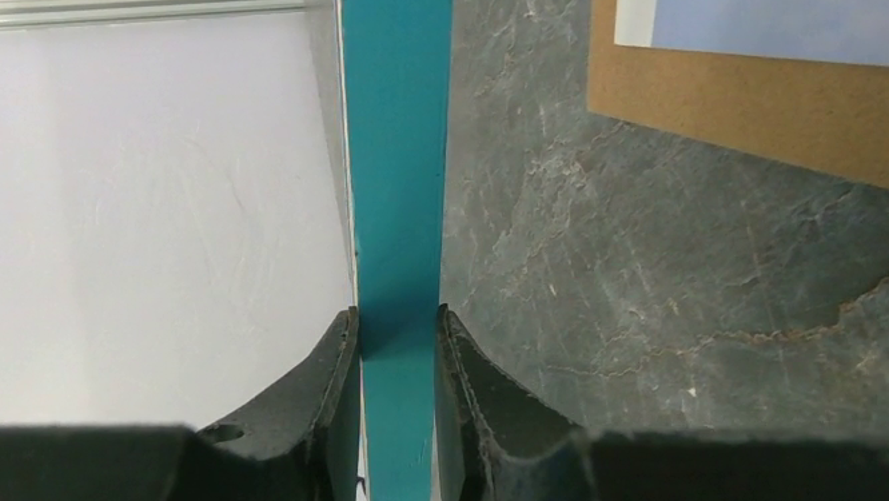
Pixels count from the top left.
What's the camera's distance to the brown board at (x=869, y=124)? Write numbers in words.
Ten centimetres.
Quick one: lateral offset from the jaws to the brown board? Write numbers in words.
Right eight centimetres.
